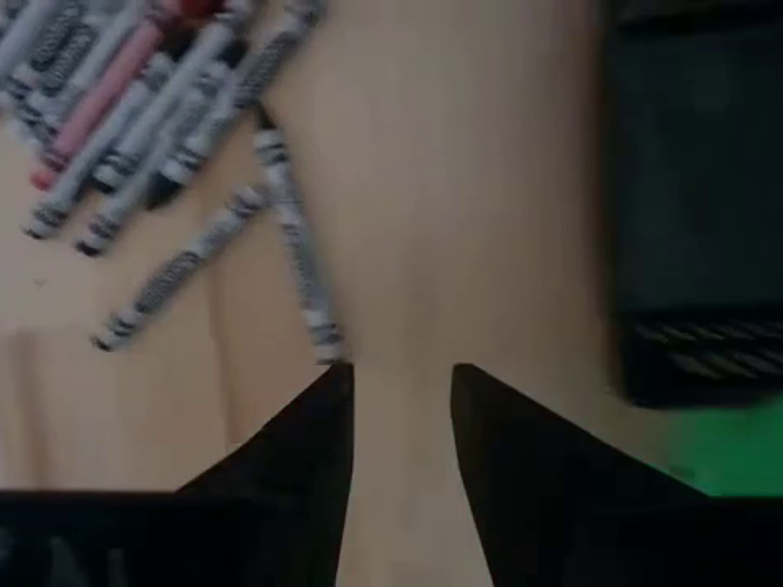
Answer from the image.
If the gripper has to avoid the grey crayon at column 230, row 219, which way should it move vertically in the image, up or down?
Down.
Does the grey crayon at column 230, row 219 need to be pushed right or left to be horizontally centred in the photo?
Right.
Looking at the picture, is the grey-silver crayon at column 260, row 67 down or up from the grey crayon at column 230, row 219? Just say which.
Up.
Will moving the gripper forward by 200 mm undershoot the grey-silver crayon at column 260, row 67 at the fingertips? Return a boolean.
False
